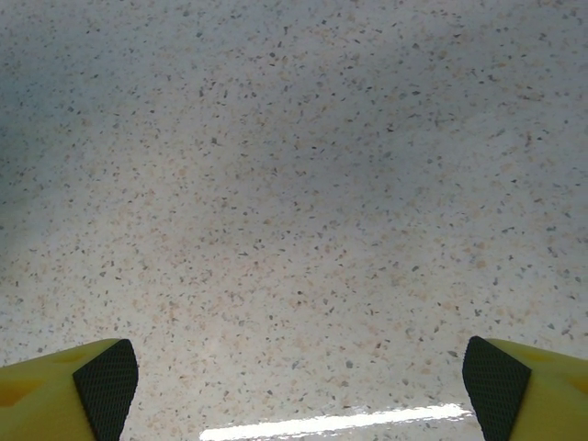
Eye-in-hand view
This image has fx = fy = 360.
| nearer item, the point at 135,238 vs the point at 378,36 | the point at 378,36 |
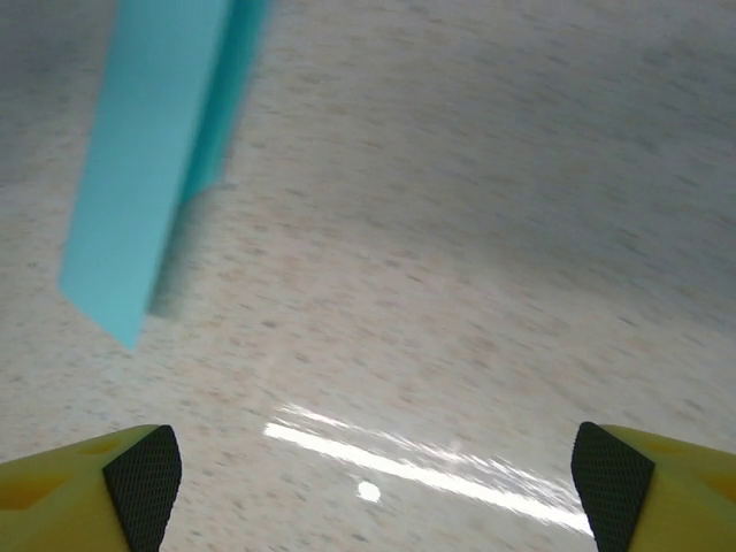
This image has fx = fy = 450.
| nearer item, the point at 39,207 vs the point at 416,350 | the point at 416,350 |
